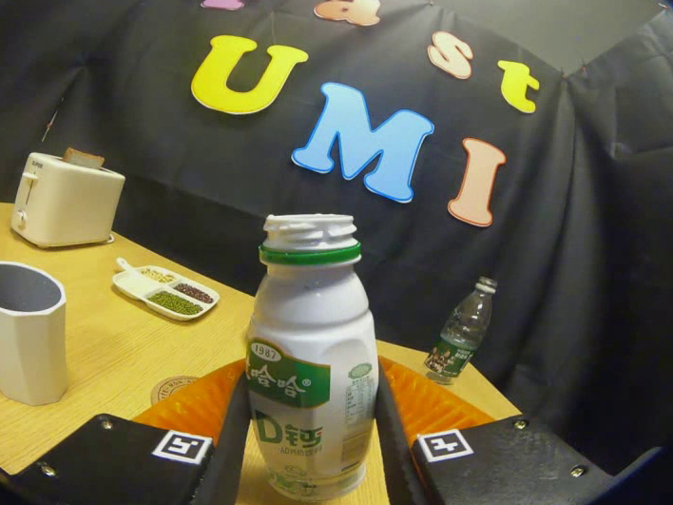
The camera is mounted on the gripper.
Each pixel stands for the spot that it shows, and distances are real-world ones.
Operator: distance between the spot at pixel 454,160 and the spot at pixel 374,277?
Robot: 473 millimeters
Operator: distance between the spot at pixel 71,168 and the spot at pixel 136,139?
Robot: 515 millimeters
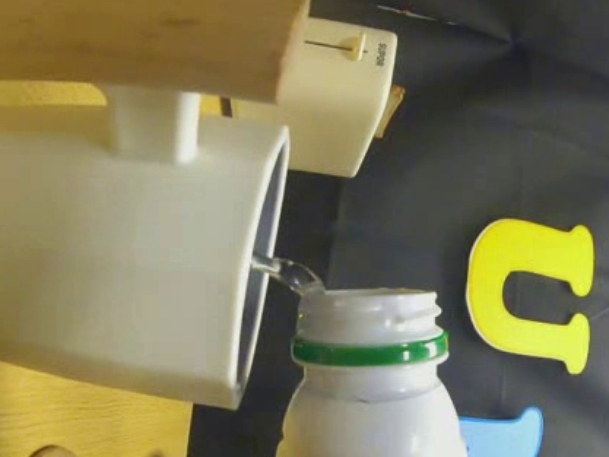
Operator: distance between the spot at pixel 251,454 and the spot at pixel 326,409?
Robot: 787 millimeters
Operator: distance between the spot at pixel 29,263 and the spot at pixel 449,118?
Robot: 1143 millimeters
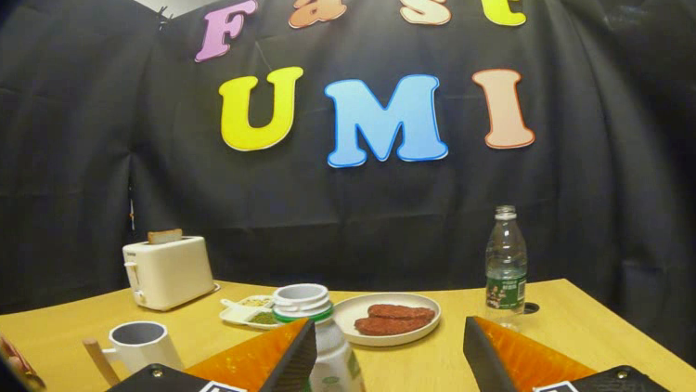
Operator: distance between the spot at pixel 178,189 and the spot at pixel 324,75?
Robot: 783 millimeters
Operator: distance between the spot at pixel 442,339 and the spot at pixel 204,43?
Robot: 1629 millimeters
